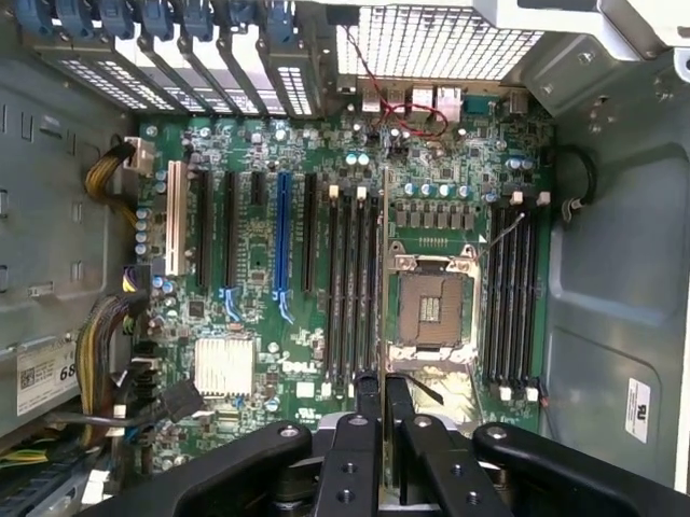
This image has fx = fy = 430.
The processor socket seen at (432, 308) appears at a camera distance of 329 mm.
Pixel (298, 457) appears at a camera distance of 98 mm.
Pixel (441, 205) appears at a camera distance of 326 mm.
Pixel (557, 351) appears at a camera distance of 310 mm.
